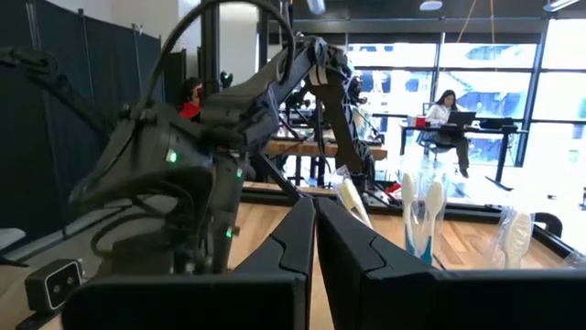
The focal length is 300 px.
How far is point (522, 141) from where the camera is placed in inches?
156.41

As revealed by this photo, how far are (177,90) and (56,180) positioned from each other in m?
1.710

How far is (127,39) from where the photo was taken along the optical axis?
3040 mm

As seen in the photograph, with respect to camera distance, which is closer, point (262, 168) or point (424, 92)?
point (262, 168)

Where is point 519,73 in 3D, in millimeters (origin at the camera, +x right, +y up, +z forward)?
(2980, 1152, 3836)

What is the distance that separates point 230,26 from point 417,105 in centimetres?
272.0

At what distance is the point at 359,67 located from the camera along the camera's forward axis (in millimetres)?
4209

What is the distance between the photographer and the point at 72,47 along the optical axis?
243.8 cm

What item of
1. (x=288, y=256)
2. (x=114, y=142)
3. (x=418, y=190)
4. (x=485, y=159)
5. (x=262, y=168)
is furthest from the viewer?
(x=485, y=159)

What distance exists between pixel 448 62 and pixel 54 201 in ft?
15.066

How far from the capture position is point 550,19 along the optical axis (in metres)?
3.592

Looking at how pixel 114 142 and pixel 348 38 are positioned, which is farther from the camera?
pixel 348 38

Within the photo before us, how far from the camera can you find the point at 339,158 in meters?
0.680

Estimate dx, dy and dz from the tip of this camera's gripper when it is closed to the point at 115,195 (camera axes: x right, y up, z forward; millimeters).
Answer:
(-143, -7, 114)

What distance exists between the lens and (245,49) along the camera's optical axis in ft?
11.808

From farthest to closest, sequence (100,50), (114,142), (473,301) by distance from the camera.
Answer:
(100,50) → (114,142) → (473,301)

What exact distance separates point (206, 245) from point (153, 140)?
9.7 cm

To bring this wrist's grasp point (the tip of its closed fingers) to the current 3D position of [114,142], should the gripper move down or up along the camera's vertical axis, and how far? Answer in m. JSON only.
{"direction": "up", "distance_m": 0.035}

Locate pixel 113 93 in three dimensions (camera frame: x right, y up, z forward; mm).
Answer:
(-1729, 671, 2868)

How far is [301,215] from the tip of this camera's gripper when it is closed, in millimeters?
23

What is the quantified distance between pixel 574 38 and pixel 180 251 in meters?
5.107

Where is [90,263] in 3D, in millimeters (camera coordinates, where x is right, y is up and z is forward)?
(-298, -150, 437)

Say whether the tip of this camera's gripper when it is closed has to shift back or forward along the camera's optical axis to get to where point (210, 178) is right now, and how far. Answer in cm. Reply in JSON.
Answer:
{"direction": "forward", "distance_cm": 15.2}

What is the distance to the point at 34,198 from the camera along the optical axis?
2.132 metres

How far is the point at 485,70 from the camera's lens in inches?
154.05

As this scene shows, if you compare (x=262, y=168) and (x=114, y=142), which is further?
(x=262, y=168)

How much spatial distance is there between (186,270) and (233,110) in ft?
0.499
